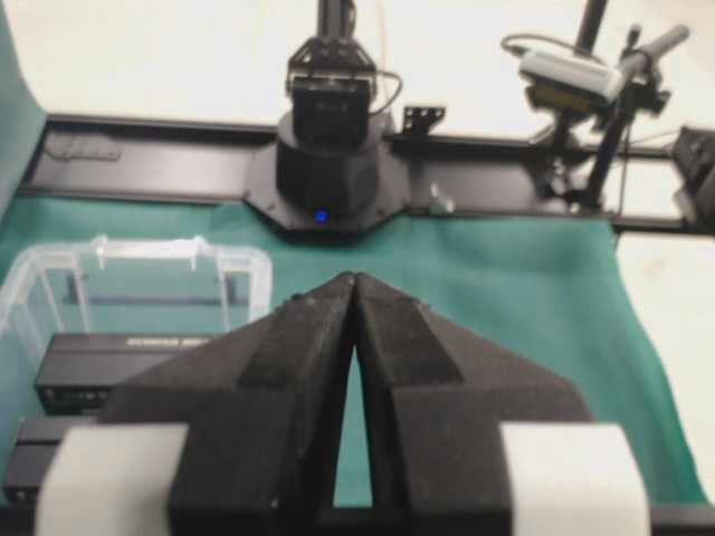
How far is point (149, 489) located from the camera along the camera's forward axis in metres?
0.074

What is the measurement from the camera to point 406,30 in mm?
2443

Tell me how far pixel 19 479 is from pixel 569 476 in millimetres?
471

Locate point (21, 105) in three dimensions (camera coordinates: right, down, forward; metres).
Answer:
(-0.406, -0.197, 0.887)

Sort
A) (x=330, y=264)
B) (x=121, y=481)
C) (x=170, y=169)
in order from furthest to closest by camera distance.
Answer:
(x=170, y=169) > (x=330, y=264) > (x=121, y=481)

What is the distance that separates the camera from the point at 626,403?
678 millimetres

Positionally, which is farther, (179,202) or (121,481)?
(179,202)

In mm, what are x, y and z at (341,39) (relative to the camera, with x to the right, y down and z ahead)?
(-6, -247, 789)

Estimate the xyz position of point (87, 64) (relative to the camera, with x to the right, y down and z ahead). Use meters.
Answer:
(-0.792, -0.607, 2.171)

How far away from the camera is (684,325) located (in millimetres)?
1104

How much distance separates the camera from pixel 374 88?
79.1 centimetres

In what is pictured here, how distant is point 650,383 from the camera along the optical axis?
701 mm

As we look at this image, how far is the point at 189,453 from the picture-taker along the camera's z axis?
8.0 centimetres

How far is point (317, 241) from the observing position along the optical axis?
2.667 ft

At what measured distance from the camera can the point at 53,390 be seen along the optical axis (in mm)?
519

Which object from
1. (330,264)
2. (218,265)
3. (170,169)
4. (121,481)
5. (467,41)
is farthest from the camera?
(467,41)

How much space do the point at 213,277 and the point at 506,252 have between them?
38.6cm

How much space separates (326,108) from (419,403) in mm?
713

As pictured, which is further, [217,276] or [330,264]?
[330,264]

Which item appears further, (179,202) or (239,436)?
(179,202)

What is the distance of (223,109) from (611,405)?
1.577 m

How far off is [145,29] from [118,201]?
1.740 meters

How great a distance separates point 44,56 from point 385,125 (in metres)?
1.637
